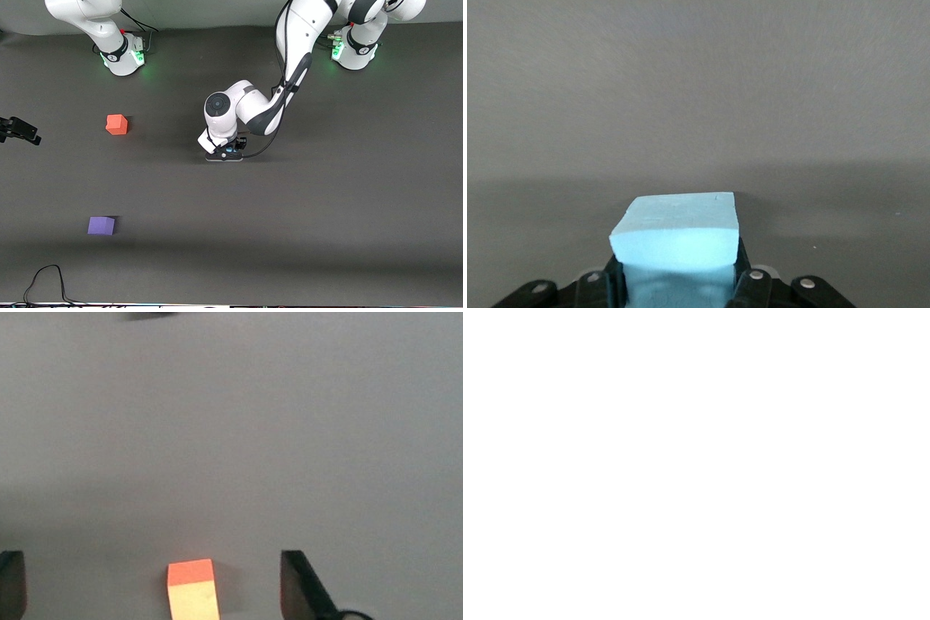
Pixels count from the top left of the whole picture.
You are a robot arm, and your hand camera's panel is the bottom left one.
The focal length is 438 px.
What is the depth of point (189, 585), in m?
0.56
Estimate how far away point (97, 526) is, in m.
0.61
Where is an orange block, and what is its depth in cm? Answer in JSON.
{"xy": [192, 594], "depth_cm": 56.1}
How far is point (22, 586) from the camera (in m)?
0.17
